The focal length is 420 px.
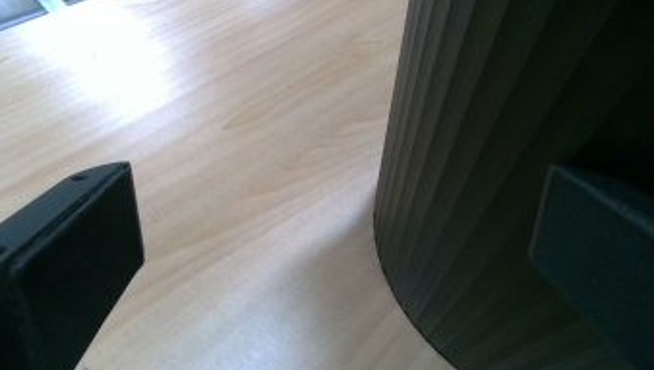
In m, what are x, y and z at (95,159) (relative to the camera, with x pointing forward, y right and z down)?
(0.259, -0.147, -0.016)

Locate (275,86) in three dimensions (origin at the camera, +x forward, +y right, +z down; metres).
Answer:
(0.310, -0.038, -0.073)

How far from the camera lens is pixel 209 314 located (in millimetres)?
206

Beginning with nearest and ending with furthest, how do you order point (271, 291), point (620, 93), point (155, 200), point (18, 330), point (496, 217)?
point (18, 330)
point (620, 93)
point (496, 217)
point (271, 291)
point (155, 200)

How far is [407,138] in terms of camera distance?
0.164 meters

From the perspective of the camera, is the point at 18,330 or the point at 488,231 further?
the point at 488,231

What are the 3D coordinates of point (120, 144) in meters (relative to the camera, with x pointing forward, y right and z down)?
(0.267, -0.134, -0.026)

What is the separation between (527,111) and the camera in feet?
0.305

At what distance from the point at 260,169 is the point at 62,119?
0.468 feet

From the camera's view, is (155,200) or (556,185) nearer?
(556,185)

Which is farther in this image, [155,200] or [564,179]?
[155,200]

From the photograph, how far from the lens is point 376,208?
23.5cm

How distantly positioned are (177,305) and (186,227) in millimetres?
46

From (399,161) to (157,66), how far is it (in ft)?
0.742

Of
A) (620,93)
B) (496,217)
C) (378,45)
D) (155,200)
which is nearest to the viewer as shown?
(620,93)

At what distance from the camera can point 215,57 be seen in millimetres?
326

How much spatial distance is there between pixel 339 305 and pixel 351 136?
0.118 meters

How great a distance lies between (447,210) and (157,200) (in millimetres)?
173

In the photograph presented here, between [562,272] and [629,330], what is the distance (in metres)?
0.017

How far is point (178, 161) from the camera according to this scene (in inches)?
10.31

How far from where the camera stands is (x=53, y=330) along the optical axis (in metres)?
0.062

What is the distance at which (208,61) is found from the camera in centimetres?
32.2

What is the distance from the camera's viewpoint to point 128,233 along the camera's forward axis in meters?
0.083
